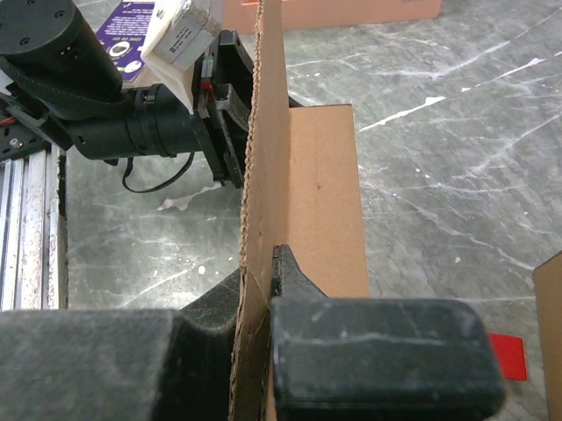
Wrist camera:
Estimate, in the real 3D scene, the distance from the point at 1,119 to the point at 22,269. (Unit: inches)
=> Approximately 9.2 in.
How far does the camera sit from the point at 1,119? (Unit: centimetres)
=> It's 45.5 cm away.
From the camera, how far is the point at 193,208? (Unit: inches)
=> It's roughly 14.0 in from the lens.
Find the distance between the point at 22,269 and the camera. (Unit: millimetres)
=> Estimated at 355 mm.
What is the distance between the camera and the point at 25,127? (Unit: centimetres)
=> 44.4 cm from the camera.
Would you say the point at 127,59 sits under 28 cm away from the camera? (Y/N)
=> N
